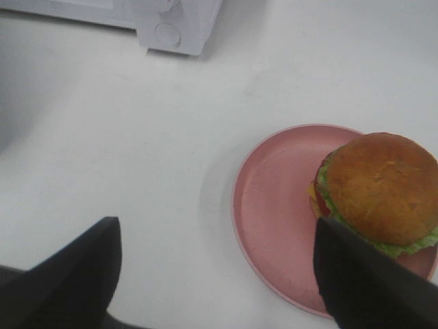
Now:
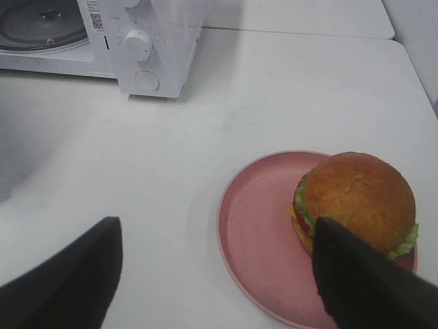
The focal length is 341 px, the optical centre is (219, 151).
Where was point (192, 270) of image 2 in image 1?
[203, 241]
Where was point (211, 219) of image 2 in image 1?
[225, 190]
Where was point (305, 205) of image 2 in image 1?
[328, 187]
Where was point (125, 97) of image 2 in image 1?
[143, 51]
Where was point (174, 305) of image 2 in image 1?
[182, 274]
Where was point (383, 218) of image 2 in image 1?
[413, 210]
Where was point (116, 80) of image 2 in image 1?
[134, 31]
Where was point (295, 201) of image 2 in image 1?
[316, 181]
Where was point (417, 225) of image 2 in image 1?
out of view
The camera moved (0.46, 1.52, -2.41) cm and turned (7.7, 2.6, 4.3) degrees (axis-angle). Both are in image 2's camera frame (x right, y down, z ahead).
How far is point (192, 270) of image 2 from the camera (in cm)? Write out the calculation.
In image 1: (203, 241)
Lens distortion: small
Corrected for the turn = (203, 241) rotated by (-7.7, -2.6, -4.3) degrees = (195, 294)
Disparity in y = 294 - 270 = 24 px
Pixels from centre = 294 - 151 = 143 px
Depth = (focal length × move down - pixels from centre × move ahead) / disparity = (341 × 1.52 - 143 × (-2.41)) / 24 = (518.32 - (-344.63)) / 24 = 862.95 / 24 = 36.0 cm
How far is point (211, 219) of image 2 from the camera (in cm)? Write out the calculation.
In image 1: (225, 190)
Lens distortion: small
Corrected for the turn = (225, 190) rotated by (-7.7, -2.6, -4.3) degrees = (214, 237)
Disparity in y = 237 - 219 = 18 px
Pixels from centre = 237 - 151 = 86 px
Depth = (focal length × move down - pixels from centre × move ahead) / disparity = (341 × 1.52 - 86 × (-2.41)) / 18 = (518.32 - (-207.26)) / 18 = 725.58 / 18 = 40.3 cm
